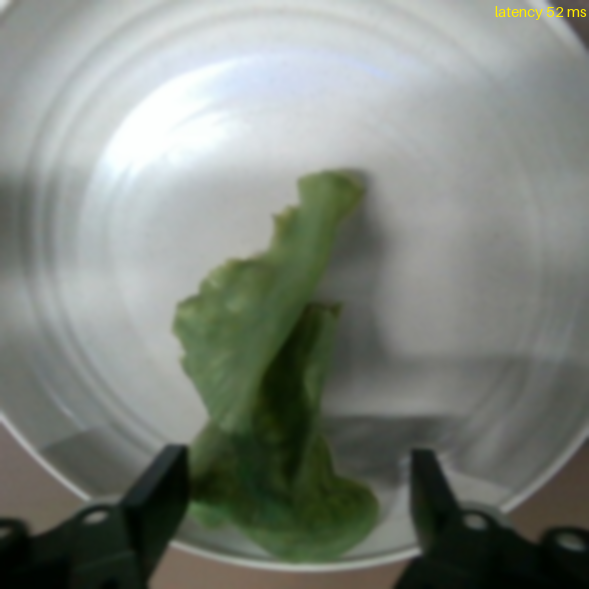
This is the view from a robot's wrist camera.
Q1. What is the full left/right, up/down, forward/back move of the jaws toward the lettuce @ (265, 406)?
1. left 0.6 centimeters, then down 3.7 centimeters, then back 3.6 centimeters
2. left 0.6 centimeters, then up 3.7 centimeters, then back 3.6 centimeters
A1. 2. left 0.6 centimeters, then up 3.7 centimeters, then back 3.6 centimeters

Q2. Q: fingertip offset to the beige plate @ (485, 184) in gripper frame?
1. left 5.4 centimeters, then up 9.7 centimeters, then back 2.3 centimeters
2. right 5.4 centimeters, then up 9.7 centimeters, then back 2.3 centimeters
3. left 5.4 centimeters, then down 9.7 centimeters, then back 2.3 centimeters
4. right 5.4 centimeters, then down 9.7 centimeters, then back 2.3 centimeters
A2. 2. right 5.4 centimeters, then up 9.7 centimeters, then back 2.3 centimeters

